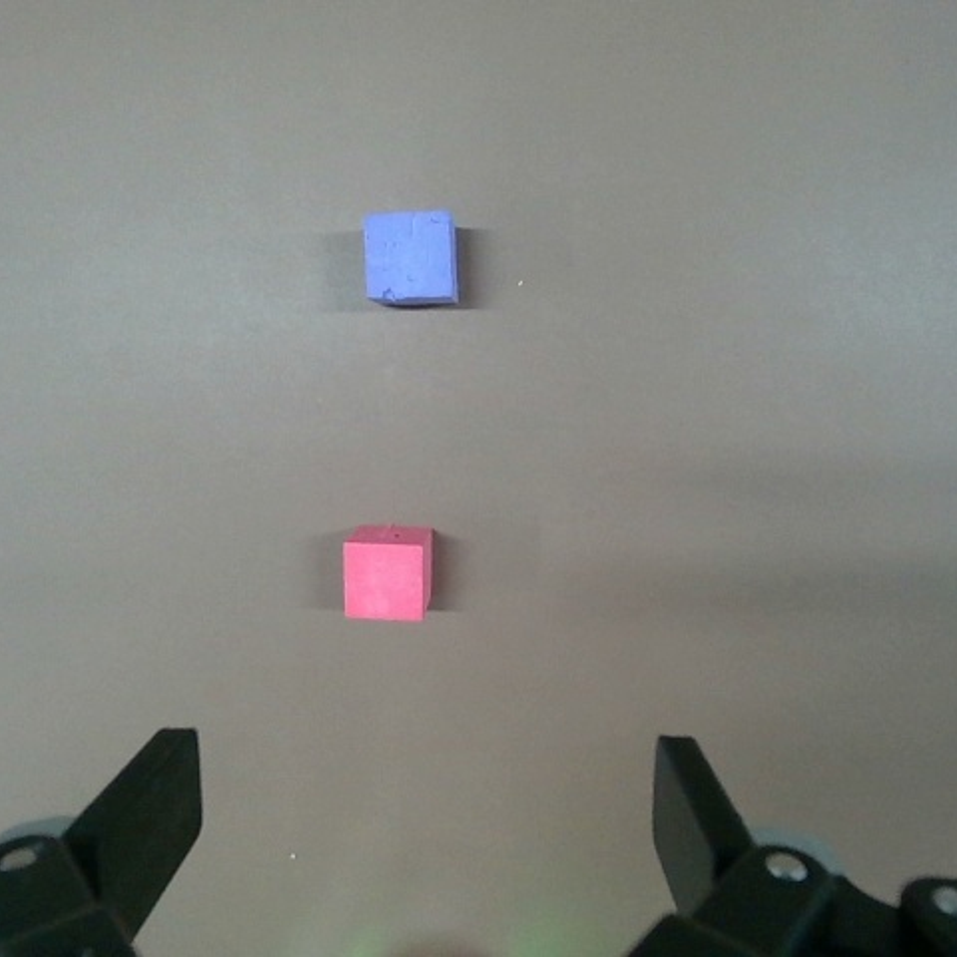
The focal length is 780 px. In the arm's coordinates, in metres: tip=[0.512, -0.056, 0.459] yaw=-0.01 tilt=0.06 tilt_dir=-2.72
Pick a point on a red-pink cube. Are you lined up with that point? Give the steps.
Red-pink cube: pixel (385, 575)
Spot straight below the gripper: (494, 499)
Gap right in the picture ≈ -0.081 m
Gap up in the picture ≈ -0.050 m
Picture right, in the arm's axes = (cos(yaw), sin(yaw)) = (cos(-0.01), sin(-0.01)) = (1.000, -0.010)
Picture up, in the arm's axes = (-sin(yaw), cos(yaw)) = (0.010, 1.000)
Move = gap right * picture right + gap up * picture up = -0.081 * (1.000, -0.010) + (-0.050) * (0.010, 1.000) = (-0.082, -0.049) m
Target = tip + move = (0.512, -0.056) + (-0.082, -0.049) = (0.430, -0.105) m
Distance to move = sqrt((-0.082)^2 + (-0.049)^2) = 0.096 m
Lined up (within 0.02 m)? 0.096 >= 0.02, so no
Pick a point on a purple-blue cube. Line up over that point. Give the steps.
Purple-blue cube: pixel (409, 262)
Spot straight below the gripper: (494, 499)
Gap right in the picture ≈ -0.055 m
Gap up in the picture ≈ 0.177 m
Picture right, in the arm's axes = (cos(yaw), sin(yaw)) = (cos(-0.01), sin(-0.01)) = (1.000, -0.010)
Picture up, in the arm's axes = (-sin(yaw), cos(yaw)) = (0.010, 1.000)
Move = gap right * picture right + gap up * picture up = -0.055 * (1.000, -0.010) + 0.177 * (0.010, 1.000) = (-0.053, 0.178) m
Target = tip + move = (0.512, -0.056) + (-0.053, 0.178) = (0.459, 0.122) m
Distance to move = sqrt((-0.053)^2 + 0.178^2) = 0.186 m
Lined up before the move (within 0.02 m)? 0.186 >= 0.02, so no
